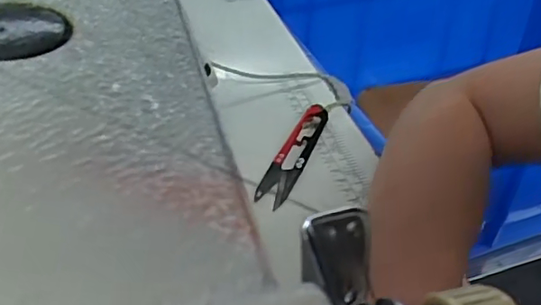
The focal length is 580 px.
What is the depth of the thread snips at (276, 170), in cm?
40.6
